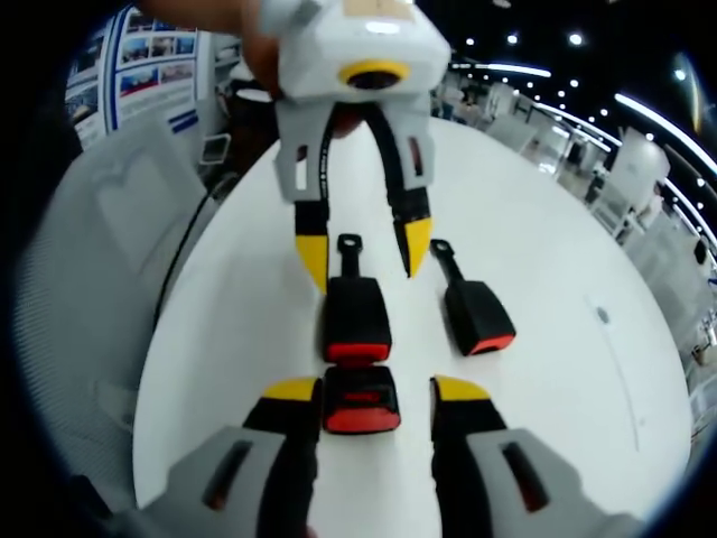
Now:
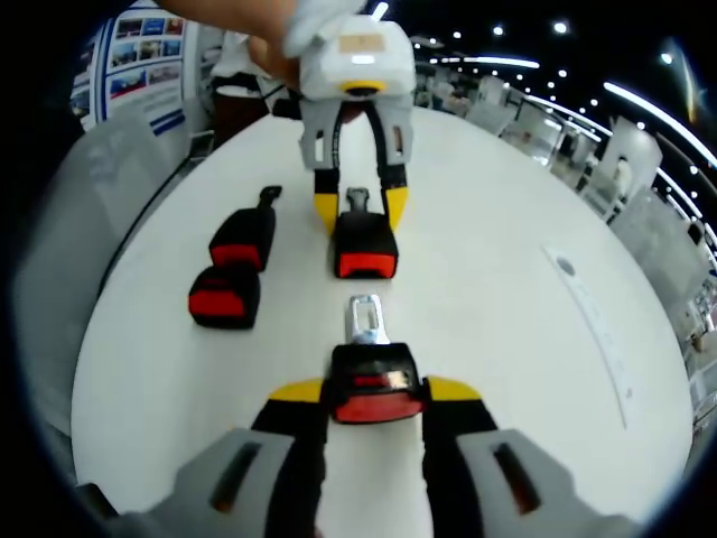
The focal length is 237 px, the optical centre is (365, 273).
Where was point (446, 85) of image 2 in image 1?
[456, 91]
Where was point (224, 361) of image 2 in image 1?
[368, 462]
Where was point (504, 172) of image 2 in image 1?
[540, 203]
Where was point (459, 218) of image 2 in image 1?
[526, 273]
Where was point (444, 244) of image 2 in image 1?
[523, 308]
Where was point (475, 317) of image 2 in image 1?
[550, 378]
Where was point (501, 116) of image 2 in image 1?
[522, 131]
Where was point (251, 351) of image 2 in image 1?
[395, 447]
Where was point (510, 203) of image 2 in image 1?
[555, 246]
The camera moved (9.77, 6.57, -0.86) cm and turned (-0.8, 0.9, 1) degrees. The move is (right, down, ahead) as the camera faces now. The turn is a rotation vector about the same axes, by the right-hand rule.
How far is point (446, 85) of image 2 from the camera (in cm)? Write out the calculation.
Match in image 1: (456, 91)
Lens distortion: too large to triangulate
Depth ≈ 366.4 cm
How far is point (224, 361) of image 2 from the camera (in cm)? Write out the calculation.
Match in image 1: (368, 462)
Lens distortion: too large to triangulate
Depth ≈ 13.1 cm
